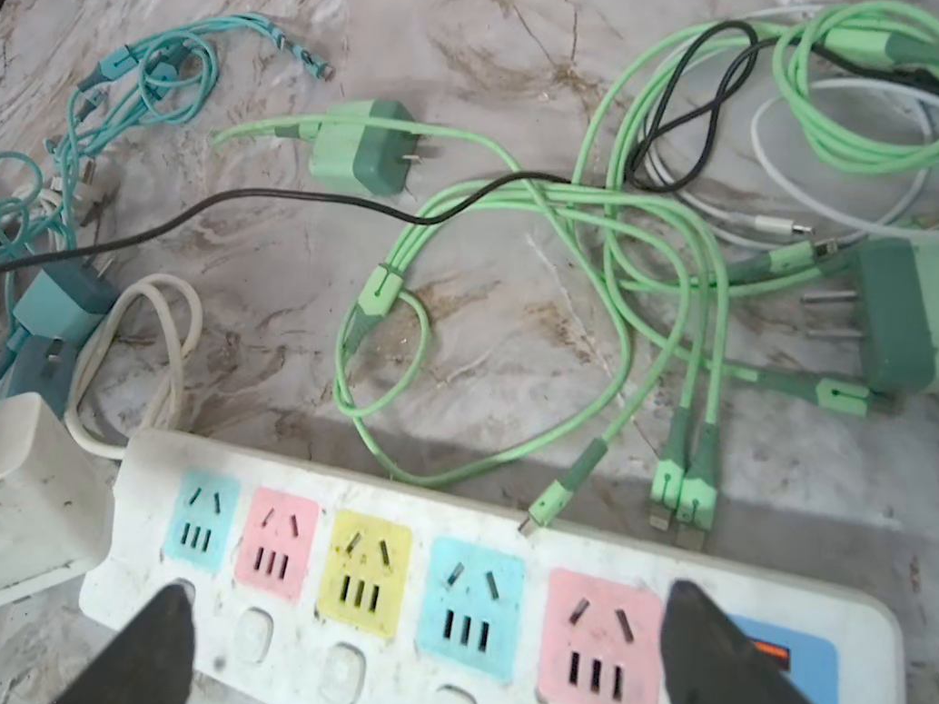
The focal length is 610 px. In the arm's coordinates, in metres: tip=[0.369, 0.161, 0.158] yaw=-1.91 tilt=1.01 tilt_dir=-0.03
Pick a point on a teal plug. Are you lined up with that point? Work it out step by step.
Teal plug: at (61, 302)
Going straight down, the gripper lands at: (591, 612)
Error right in the image ≈ -0.298 m
Error up in the image ≈ 0.150 m
Image right, in the arm's axes = (cos(yaw), sin(yaw)) = (cos(-1.91), sin(-1.91)) = (-0.333, -0.943)
Image up, in the arm's axes = (-sin(yaw), cos(yaw)) = (0.943, -0.333)
Move = error right × image right + error up × image up = -0.298 × (-0.333, -0.943) + 0.150 × (0.943, -0.333) = (0.241, 0.231) m
Target = tip + move = (0.369, 0.161) + (0.241, 0.231) = (0.610, 0.392) m
Length of the move = √(0.241² + 0.231²) = 0.334 m
Lined up (within 0.02 m)? 0.334 ≥ 0.02, so no
